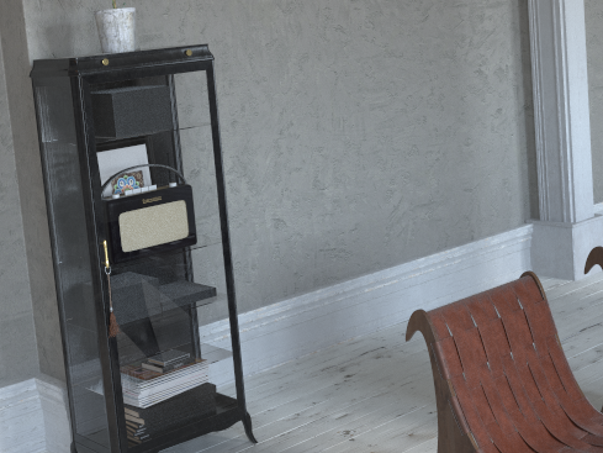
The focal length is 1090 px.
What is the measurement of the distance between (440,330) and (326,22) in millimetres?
2289

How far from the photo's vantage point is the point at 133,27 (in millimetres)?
3657

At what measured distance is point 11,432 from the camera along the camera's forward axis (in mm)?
4074

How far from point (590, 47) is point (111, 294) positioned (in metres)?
3.78

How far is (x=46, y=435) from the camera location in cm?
416

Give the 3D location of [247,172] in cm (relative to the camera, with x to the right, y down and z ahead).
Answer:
(-24, -24, 472)

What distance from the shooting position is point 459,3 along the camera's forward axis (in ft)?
18.2

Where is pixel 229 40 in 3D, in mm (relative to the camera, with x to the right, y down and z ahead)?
(-304, -790, 4587)

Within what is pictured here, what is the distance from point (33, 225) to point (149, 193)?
0.57 m

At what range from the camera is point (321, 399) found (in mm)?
4450

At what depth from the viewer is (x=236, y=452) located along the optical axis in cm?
399

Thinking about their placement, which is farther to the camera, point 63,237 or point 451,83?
point 451,83

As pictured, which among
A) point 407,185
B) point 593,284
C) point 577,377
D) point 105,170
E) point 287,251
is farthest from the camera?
point 593,284

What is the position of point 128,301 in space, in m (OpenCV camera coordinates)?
(-0.57, 0.25, 3.64)

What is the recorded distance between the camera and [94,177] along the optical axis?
350 centimetres

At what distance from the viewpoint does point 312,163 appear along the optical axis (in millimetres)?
4968

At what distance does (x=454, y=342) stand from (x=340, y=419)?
1.29 meters

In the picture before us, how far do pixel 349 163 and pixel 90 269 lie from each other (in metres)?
1.85

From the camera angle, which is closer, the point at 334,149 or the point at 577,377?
the point at 577,377

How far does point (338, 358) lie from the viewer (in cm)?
493

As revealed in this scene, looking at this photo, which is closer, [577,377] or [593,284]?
[577,377]

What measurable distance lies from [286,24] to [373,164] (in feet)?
2.78

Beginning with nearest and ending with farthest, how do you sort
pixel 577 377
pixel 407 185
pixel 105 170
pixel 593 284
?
pixel 105 170 → pixel 577 377 → pixel 407 185 → pixel 593 284
